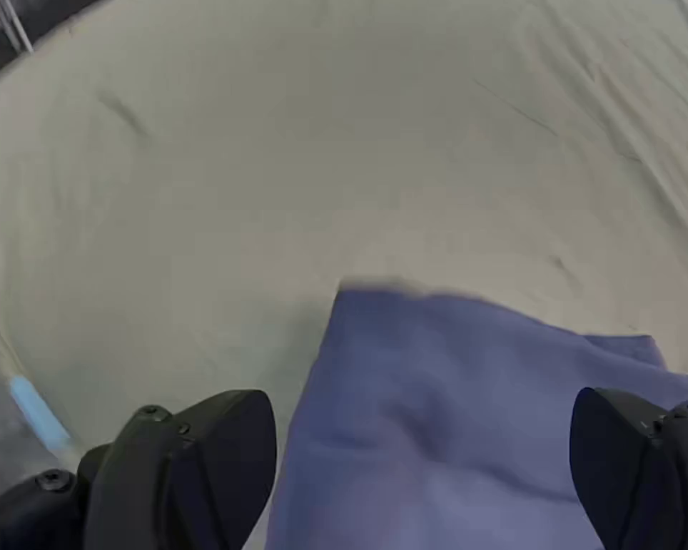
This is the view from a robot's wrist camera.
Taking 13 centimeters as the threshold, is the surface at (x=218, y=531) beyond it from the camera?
nope
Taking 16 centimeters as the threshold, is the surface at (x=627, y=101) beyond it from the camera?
yep
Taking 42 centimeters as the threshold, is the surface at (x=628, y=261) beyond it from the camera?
nope
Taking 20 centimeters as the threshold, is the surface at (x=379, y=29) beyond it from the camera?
yep
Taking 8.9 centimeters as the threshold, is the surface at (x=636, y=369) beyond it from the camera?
yep
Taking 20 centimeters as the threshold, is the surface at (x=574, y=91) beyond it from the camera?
yep
